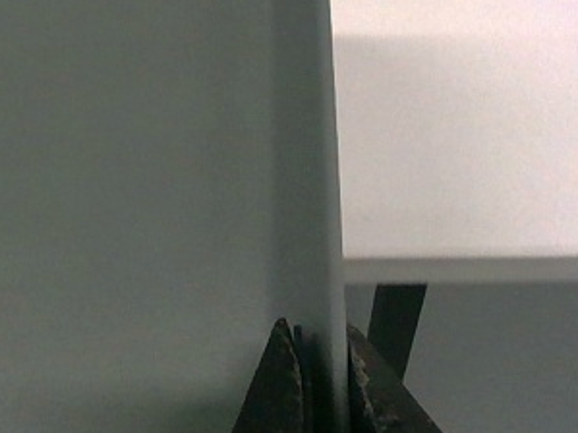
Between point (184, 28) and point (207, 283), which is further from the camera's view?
point (184, 28)

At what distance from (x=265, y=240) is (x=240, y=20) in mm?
43

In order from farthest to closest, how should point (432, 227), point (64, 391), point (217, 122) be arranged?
1. point (432, 227)
2. point (217, 122)
3. point (64, 391)

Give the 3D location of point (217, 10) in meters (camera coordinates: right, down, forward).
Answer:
(-0.013, -0.037, 0.137)

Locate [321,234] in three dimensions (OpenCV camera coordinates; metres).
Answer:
(0.004, 0.002, 0.106)

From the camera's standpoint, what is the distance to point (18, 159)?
12.1cm

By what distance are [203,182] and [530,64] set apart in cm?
14.9

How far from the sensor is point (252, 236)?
0.118m

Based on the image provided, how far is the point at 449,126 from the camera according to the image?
22.8 centimetres

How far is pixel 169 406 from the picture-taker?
0.107 metres

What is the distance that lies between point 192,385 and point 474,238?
0.453 ft

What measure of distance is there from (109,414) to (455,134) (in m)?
0.151

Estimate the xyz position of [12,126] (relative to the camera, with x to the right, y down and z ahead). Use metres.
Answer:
(-0.046, -0.015, 0.124)

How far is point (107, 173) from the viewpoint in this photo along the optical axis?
0.122 m

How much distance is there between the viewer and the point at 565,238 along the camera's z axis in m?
0.218

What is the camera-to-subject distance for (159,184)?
0.399 feet

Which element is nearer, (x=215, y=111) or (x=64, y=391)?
(x=64, y=391)

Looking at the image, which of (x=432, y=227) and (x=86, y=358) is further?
(x=432, y=227)

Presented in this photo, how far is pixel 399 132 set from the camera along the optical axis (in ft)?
0.749

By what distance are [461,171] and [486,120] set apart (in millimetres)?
17

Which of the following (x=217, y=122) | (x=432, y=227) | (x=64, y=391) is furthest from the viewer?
(x=432, y=227)

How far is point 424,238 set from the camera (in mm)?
225
